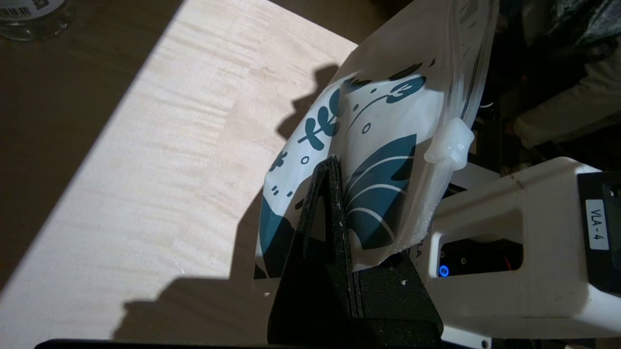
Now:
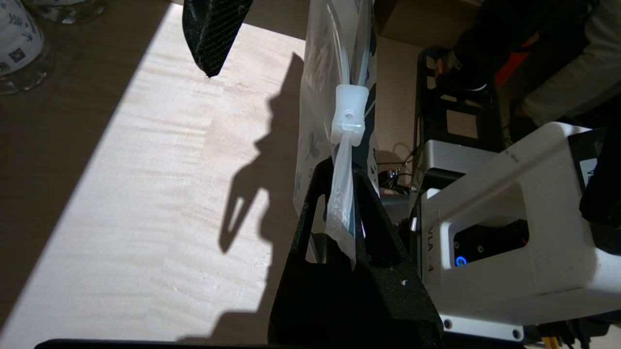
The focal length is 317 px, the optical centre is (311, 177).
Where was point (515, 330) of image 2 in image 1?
[484, 341]
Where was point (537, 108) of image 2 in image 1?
[527, 129]
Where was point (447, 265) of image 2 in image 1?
[433, 274]
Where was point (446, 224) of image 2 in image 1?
[438, 234]
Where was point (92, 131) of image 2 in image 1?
[110, 95]
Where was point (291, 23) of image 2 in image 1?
[323, 12]
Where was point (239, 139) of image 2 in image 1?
[260, 126]
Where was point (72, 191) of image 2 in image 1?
[84, 156]
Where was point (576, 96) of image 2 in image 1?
[565, 124]
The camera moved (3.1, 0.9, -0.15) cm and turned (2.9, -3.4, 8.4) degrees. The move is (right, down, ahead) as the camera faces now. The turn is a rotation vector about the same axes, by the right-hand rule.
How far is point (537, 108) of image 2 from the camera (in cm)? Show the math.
Same point in image 1: (527, 129)
Lens distortion: small
Without the rotation = (527, 129) rotated by (-2.9, 3.4, -8.4) degrees = (545, 110)
Parallax in x = 545 - 537 = 8 px, too small to triangulate
Estimated depth: about 138.5 cm
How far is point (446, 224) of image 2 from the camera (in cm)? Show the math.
Same point in image 1: (438, 234)
Lens distortion: small
Without the rotation = (438, 234) rotated by (-2.9, 3.4, -8.4) degrees = (470, 231)
Parallax in x = 470 - 446 = 24 px
Pixels from centre = 470 - 311 = 159 px
Depth = (focal length * move right - pixels from centre * move ahead) / parallax = (317 * 3.1 - 159 * (-0.15)) / 24 = (982.7 - (-23.85)) / 24 = 1006.55 / 24 = 41.9 cm
